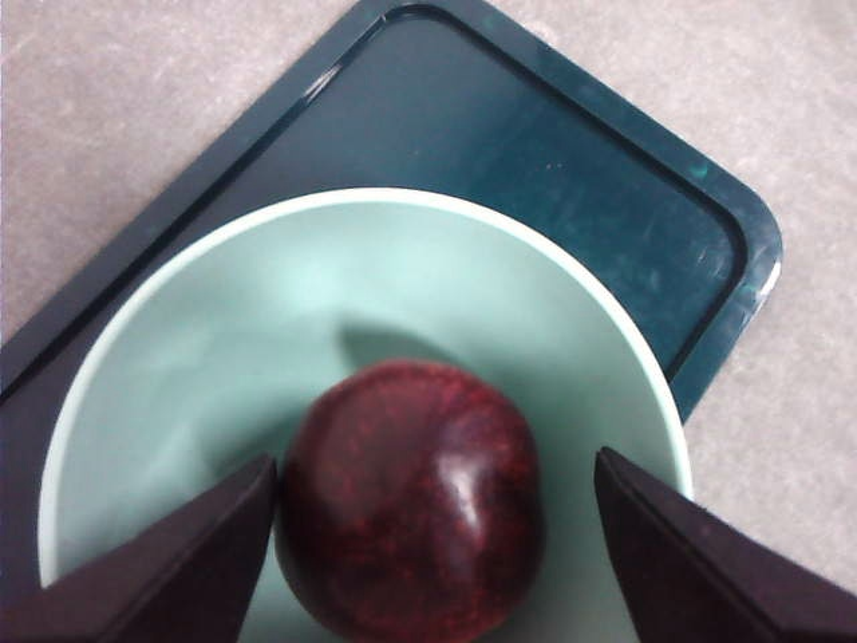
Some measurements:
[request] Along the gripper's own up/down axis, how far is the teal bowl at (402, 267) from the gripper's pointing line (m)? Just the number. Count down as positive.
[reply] -0.031
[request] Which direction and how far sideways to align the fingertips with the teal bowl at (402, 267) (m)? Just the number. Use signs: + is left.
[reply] 0.010
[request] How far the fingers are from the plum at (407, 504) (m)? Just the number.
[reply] 0.019
